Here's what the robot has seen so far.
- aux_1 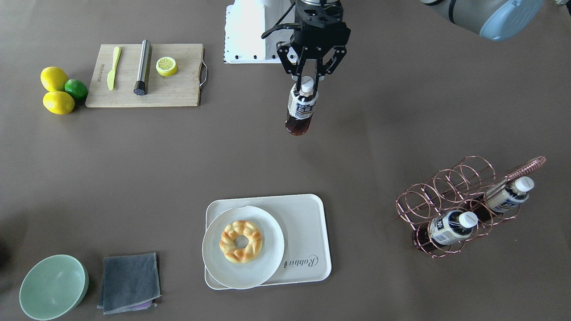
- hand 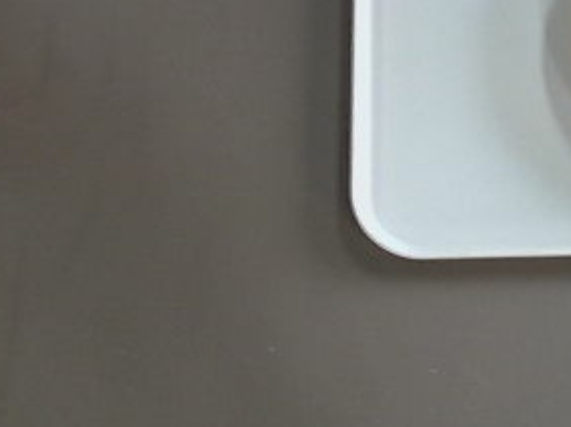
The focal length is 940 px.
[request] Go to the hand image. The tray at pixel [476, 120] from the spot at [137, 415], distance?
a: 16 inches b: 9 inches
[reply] b
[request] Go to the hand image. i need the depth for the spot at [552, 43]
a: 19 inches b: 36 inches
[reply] a
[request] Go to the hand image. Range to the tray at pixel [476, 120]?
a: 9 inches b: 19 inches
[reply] b
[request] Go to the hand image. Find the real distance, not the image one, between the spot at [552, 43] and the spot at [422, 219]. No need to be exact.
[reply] 5 inches
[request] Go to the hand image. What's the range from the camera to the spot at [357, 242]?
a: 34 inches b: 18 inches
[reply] b
